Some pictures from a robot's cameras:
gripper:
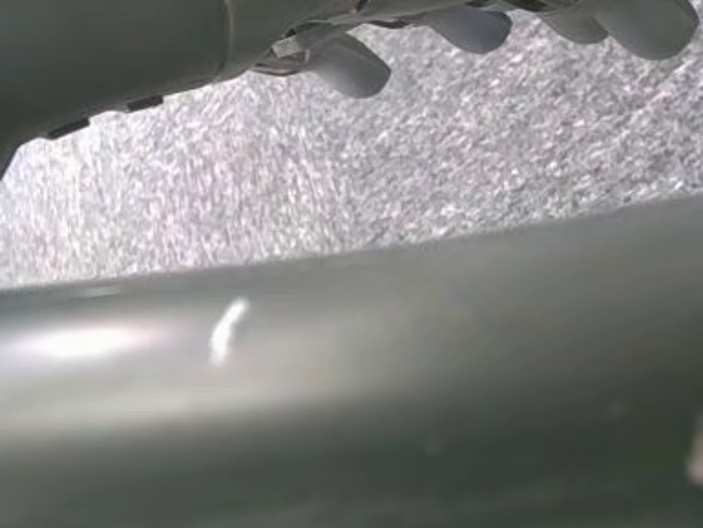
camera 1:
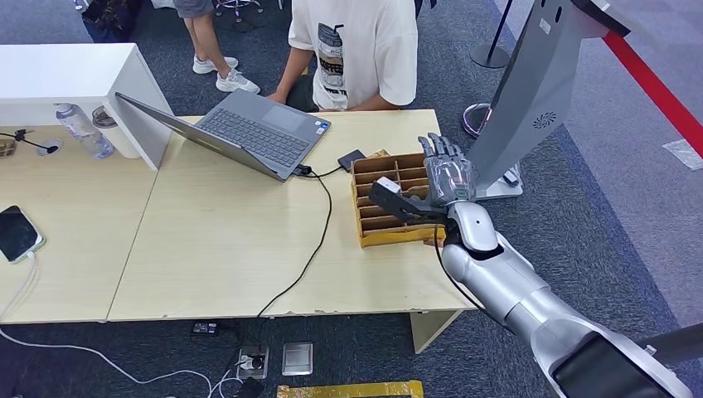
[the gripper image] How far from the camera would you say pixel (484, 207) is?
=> 833mm
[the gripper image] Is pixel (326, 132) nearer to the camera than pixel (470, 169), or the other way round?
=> Pixel (470, 169)
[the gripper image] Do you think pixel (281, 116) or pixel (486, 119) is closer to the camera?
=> Pixel (486, 119)
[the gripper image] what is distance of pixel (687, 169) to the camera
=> 674mm
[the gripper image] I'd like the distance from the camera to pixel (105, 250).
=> 1403mm
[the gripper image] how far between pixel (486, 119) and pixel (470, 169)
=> 57mm
